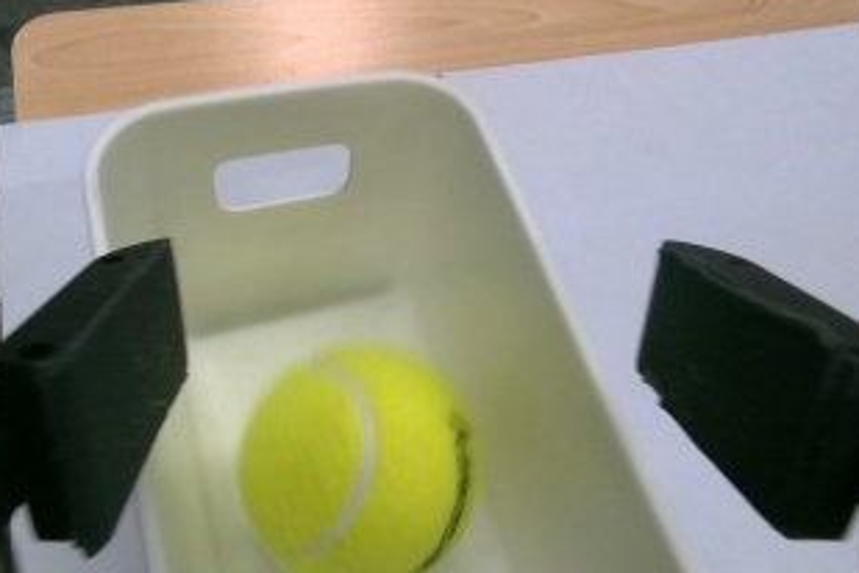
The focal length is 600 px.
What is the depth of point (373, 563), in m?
0.151
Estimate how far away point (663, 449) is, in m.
0.221
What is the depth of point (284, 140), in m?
0.170
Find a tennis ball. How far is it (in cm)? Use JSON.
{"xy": [357, 465], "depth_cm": 14.5}
